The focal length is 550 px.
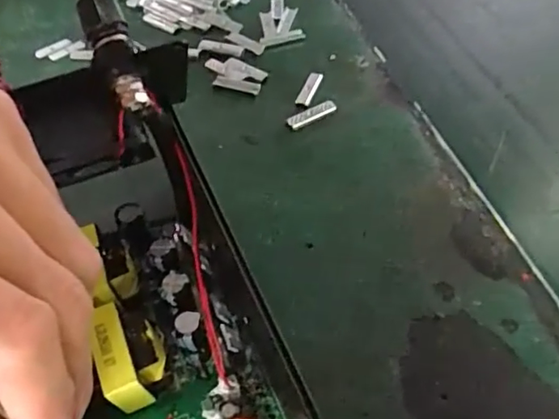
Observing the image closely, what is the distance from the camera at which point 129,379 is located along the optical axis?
7.46 inches

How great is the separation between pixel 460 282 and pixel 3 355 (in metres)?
0.198

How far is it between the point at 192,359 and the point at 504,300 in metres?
0.139

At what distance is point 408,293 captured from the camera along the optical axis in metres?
0.252

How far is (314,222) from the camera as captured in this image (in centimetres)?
27.8

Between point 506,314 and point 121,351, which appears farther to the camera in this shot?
point 506,314

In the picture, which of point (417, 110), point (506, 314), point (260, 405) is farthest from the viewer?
point (417, 110)

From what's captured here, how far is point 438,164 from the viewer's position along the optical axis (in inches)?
11.84

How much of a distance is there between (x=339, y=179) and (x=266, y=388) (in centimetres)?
12.2

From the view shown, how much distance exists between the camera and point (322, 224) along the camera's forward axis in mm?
277

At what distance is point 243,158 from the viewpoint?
0.304 metres

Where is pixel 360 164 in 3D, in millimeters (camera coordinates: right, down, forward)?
(44, -24, 300)

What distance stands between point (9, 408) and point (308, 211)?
18.4cm

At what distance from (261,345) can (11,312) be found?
0.408 feet

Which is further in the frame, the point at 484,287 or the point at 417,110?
the point at 417,110

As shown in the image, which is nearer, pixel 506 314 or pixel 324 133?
pixel 506 314

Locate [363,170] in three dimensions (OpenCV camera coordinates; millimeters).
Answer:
(45, -21, 297)

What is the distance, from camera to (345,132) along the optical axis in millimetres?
316

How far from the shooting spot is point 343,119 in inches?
12.70

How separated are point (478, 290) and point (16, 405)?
197mm

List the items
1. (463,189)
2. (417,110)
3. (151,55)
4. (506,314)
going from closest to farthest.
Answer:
(151,55) < (506,314) < (463,189) < (417,110)

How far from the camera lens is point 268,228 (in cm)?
27.6

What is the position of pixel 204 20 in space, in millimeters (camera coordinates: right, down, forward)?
(-53, -132, 381)
